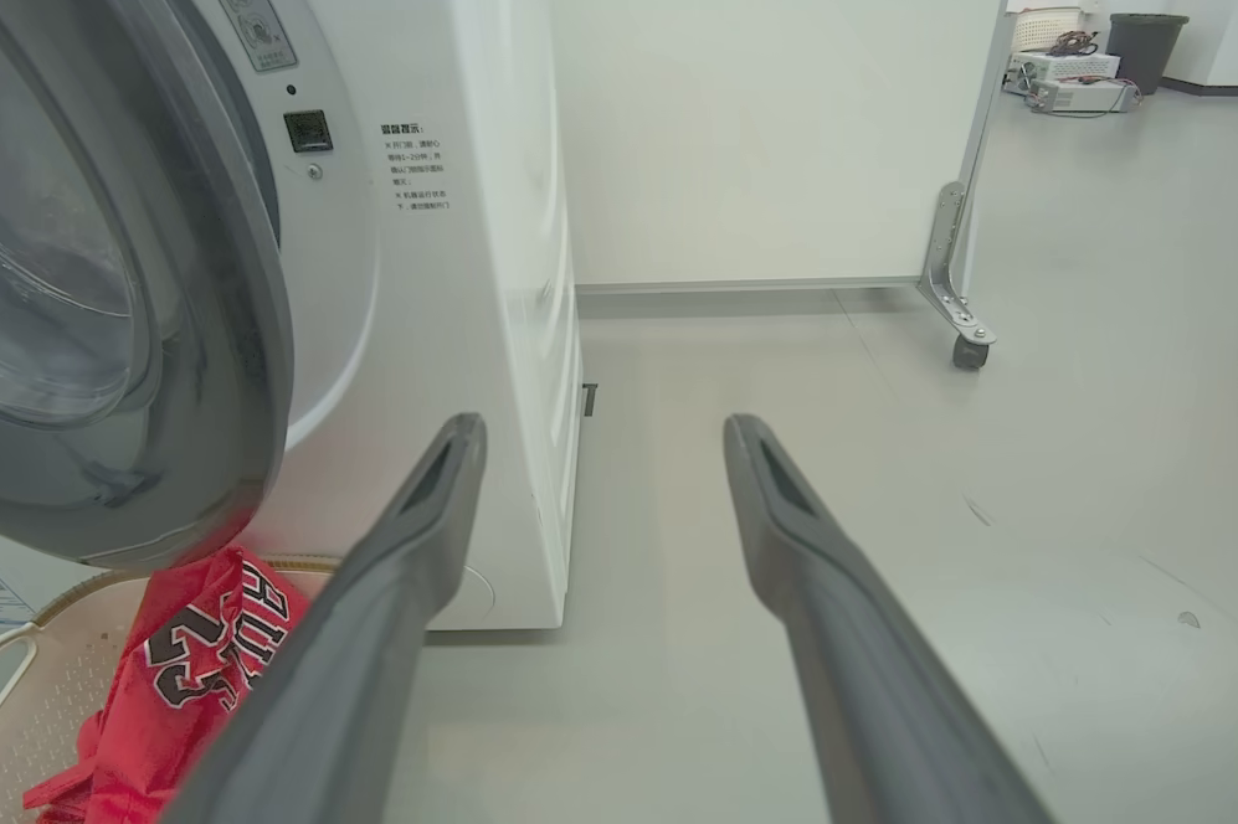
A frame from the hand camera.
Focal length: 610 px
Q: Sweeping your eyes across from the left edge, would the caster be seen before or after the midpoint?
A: After
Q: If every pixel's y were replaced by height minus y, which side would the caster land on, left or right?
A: Right
